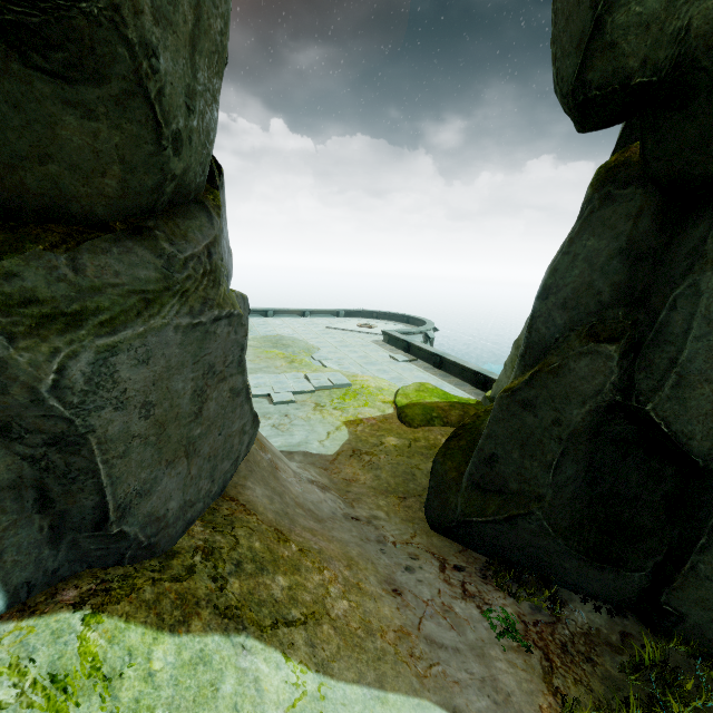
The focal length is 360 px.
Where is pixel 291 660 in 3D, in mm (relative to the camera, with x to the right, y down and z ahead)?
(-559, 2605, 3059)

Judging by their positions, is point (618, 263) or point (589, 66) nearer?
point (589, 66)

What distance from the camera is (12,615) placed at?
7.44ft

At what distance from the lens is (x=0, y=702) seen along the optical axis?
1893mm

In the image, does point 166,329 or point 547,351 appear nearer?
point 166,329

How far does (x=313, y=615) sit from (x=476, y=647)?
2.18 meters

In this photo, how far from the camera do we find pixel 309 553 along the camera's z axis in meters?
4.42

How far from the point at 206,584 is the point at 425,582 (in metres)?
3.44

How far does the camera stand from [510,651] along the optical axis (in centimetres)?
443

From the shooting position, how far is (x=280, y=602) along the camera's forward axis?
11.4 ft

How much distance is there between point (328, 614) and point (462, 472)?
13.1 feet

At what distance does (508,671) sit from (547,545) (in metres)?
1.91

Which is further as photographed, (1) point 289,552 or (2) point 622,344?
(2) point 622,344

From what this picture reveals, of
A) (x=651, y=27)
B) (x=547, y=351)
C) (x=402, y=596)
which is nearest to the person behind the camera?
(x=651, y=27)

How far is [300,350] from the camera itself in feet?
69.4

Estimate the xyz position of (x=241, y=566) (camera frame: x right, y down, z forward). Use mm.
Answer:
(-1136, 2069, 3512)

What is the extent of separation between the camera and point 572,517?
5.34 meters

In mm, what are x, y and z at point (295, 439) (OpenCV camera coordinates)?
(-1750, 2392, 10273)

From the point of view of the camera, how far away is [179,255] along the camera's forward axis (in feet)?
9.25

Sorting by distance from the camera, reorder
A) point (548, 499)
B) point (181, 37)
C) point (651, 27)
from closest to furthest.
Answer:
point (181, 37) → point (651, 27) → point (548, 499)

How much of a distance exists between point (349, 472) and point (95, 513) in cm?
661

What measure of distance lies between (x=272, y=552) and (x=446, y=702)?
2233 mm

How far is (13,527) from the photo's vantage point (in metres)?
2.26
